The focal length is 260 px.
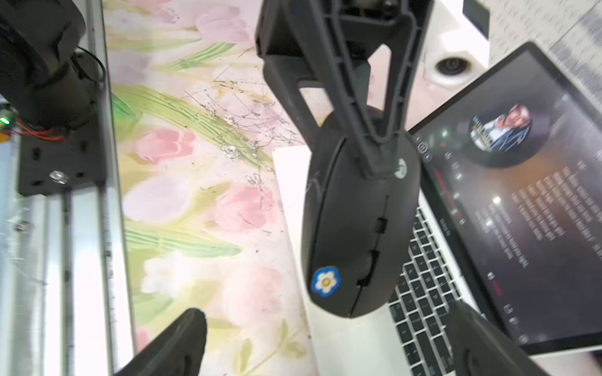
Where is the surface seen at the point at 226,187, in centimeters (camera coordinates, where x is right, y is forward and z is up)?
(-9.1, 34.0, 0.3)

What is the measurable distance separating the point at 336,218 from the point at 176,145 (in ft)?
0.999

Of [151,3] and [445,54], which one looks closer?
[445,54]

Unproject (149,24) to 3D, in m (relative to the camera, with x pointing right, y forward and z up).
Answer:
(-0.249, 0.444, 0.255)

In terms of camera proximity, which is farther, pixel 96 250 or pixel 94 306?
pixel 96 250

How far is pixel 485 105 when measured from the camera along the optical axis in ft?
1.063

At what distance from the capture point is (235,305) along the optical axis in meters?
0.284

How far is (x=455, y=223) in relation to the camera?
34.7 centimetres

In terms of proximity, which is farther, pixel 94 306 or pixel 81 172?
pixel 81 172

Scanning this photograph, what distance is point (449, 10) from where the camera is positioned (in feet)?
0.463

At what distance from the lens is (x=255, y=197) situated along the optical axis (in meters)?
0.339

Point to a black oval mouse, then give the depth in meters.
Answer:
(358, 223), 0.114 meters

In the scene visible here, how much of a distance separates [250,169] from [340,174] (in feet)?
0.855

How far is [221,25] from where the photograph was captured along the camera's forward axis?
0.477m

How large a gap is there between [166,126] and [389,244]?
0.342 metres

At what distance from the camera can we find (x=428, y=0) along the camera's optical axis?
0.353 ft

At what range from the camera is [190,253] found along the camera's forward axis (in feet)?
0.980

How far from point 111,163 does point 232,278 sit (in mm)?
190
